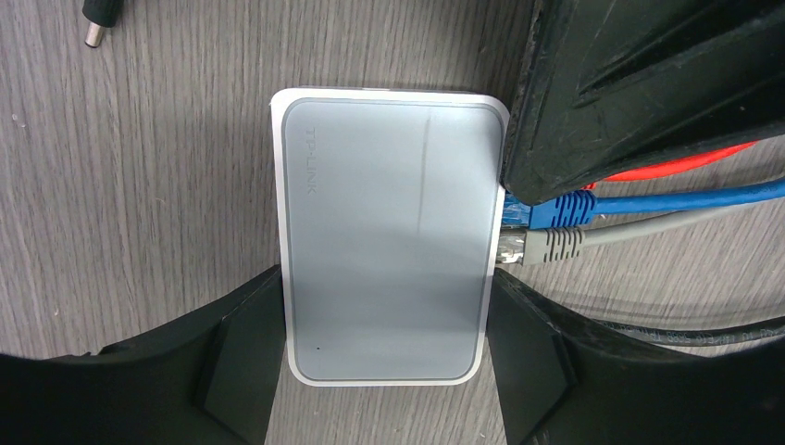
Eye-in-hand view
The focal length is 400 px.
Within 4 centimetres, is the end effector aimed at the loose black power plug at (97, 23)?
(A) Yes (B) No
B

What's the distance from my viewpoint to the loose black power plug at (97, 23)?
(A) 41.6 centimetres (B) 21.7 centimetres (C) 11.4 centimetres (D) 5.9 centimetres
C

fingertips—the grey plug at (548, 246) distance?
(A) 9.7 centimetres (B) 2.2 centimetres (C) 5.9 centimetres (D) 3.6 centimetres
C

I need to know whether the grey-white TP-LINK switch at (385, 242) is less than 1 centimetre from the hand's fingertips.
(A) Yes (B) No
B

